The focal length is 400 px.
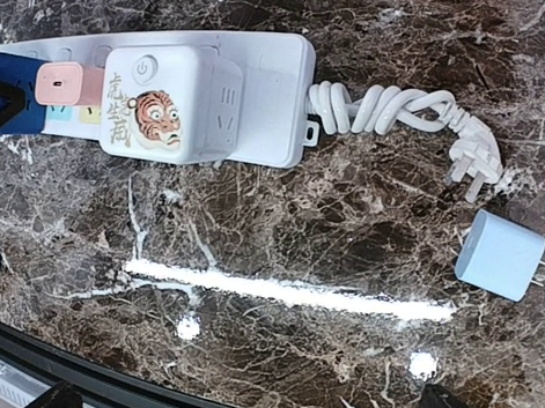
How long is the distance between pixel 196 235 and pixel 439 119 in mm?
180

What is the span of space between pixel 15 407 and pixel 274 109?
19.53 inches

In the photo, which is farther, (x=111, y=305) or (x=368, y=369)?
(x=111, y=305)

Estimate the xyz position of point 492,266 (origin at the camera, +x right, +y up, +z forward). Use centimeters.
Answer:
(12.5, -3.5, 20.0)

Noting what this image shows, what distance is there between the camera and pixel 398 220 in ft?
0.784

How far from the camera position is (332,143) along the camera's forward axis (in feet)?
0.802

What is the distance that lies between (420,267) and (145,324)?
21.8 cm

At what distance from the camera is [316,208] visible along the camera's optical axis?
25.3 centimetres

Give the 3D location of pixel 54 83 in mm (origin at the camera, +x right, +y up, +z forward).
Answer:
(-135, 76, 214)

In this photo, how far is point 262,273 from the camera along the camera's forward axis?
270mm

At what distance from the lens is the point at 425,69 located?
0.222 m

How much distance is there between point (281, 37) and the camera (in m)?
0.214

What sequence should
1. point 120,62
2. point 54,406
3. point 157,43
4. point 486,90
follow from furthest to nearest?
point 157,43, point 486,90, point 120,62, point 54,406

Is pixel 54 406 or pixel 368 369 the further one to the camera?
pixel 368 369

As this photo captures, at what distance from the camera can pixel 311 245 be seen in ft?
0.843

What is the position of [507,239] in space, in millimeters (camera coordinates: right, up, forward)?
(132, -19, 196)

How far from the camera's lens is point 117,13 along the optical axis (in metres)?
0.275

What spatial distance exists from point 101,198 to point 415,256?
0.241m

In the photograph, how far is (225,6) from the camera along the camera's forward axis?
0.251 meters

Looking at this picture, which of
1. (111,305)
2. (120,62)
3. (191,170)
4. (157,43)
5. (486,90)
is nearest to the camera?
(120,62)

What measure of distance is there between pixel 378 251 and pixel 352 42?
13.3 cm

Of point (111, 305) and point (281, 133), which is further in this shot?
point (111, 305)

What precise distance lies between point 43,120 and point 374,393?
32.6 cm
